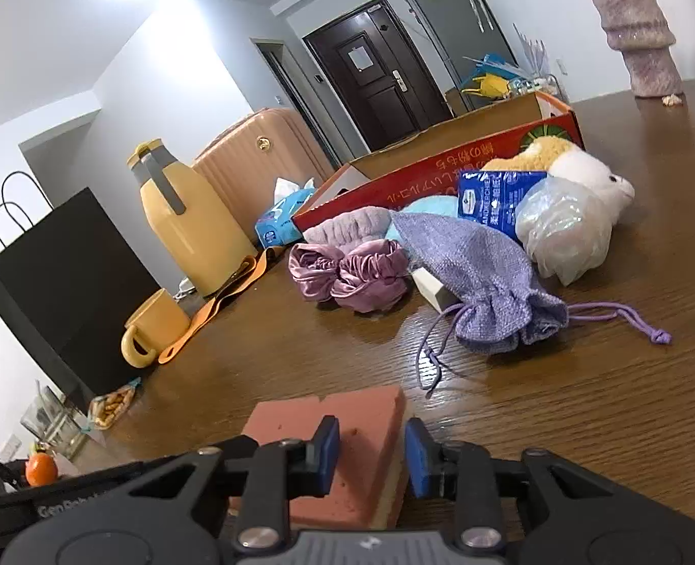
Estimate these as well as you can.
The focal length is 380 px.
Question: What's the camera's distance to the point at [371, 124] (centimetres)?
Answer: About 465.9 centimetres

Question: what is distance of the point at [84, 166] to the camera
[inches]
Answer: About 128.0 inches

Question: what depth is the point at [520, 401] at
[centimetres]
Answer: About 16.2 centimetres

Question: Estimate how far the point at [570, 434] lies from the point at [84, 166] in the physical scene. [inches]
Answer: About 177.6 inches

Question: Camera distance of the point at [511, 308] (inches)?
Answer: About 6.9 inches

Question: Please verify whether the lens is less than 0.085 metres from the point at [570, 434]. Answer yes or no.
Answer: No

